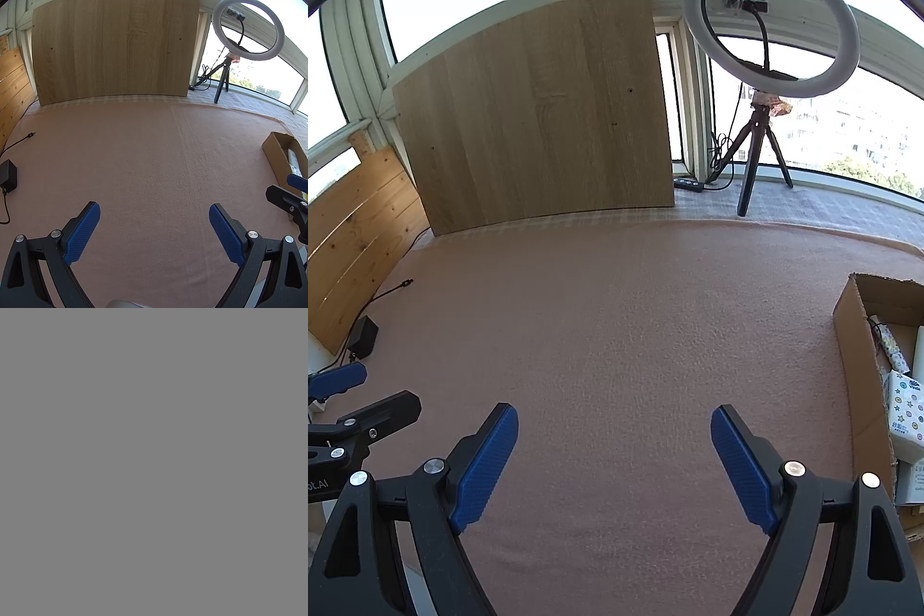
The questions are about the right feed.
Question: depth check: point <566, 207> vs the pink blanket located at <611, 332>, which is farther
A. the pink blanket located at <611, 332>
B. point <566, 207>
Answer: B. point <566, 207>

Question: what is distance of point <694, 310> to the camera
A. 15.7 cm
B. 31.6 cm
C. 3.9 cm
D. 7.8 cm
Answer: B. 31.6 cm

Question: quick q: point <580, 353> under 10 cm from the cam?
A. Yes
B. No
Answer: B. No

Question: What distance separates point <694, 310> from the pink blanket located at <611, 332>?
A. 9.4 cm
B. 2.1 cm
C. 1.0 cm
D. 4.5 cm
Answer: A. 9.4 cm

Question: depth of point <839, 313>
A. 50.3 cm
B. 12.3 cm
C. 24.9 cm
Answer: C. 24.9 cm

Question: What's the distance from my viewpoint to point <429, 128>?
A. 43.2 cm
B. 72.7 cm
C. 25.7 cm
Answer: A. 43.2 cm

